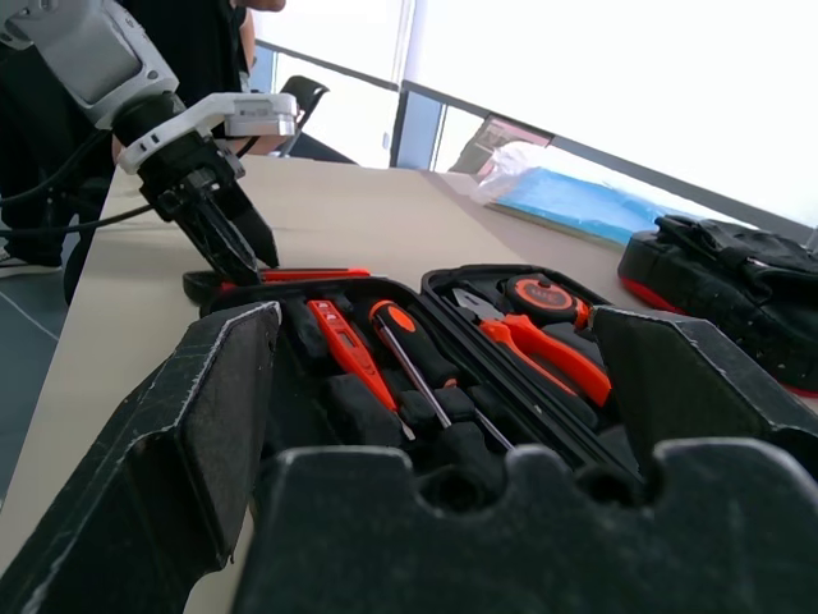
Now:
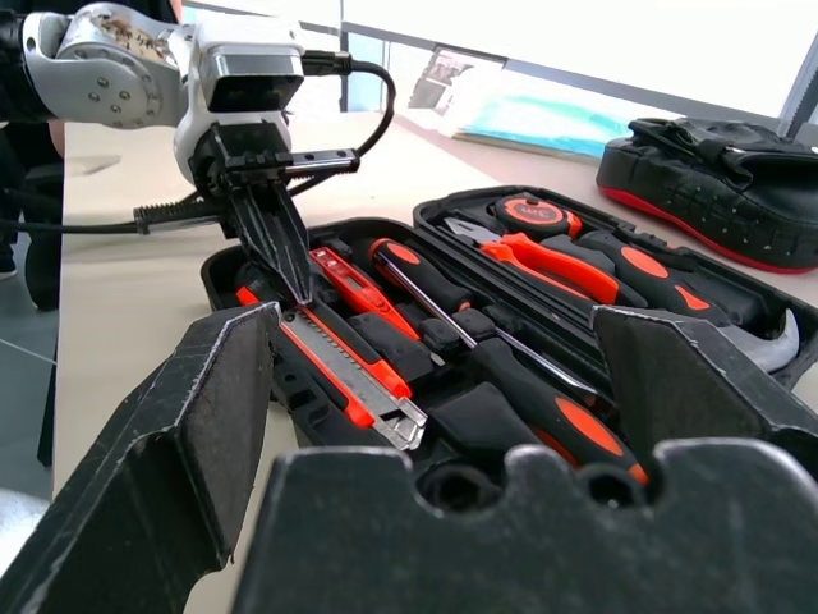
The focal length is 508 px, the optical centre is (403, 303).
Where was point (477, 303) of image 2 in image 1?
[463, 382]
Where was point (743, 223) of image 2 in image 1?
[757, 336]
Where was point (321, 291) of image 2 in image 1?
[310, 343]
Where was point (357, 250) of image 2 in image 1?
[359, 308]
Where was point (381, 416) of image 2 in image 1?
hidden
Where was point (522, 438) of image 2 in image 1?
hidden
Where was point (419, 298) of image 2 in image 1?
[406, 368]
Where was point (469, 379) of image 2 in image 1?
[436, 459]
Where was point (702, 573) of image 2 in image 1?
on the gripper
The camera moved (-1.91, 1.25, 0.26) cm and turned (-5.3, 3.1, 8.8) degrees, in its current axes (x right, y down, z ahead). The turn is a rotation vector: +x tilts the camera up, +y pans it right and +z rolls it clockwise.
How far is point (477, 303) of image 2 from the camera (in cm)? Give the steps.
Same point in image 1: (463, 382)
Lens distortion: small
Corrected for the turn = (463, 382) rotated by (5.3, -3.1, -8.8) degrees = (443, 326)
Disparity in x = 443 - 477 = -34 px
Pixels from centre = 443 - 403 = 40 px
Depth = (focal length * move right - pixels from centre * move ahead) / disparity = (508 * (-1.91) - 40 * 0.26) / (-34) = (-970.28 - 10.4) / (-34) = -980.68 / (-34) = 28.8 cm
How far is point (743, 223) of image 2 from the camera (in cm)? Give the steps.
Same point in image 1: (757, 336)
Lens distortion: small
Corrected for the turn = (757, 336) rotated by (5.3, -3.1, -8.8) degrees = (716, 238)
Disparity in x = 716 - 743 = -27 px
Pixels from centre = 716 - 403 = 313 px
Depth = (focal length * move right - pixels from centre * move ahead) / disparity = (508 * (-1.91) - 313 * 0.26) / (-27) = (-970.28 - 81.38) / (-27) = -1051.66 / (-27) = 39.0 cm
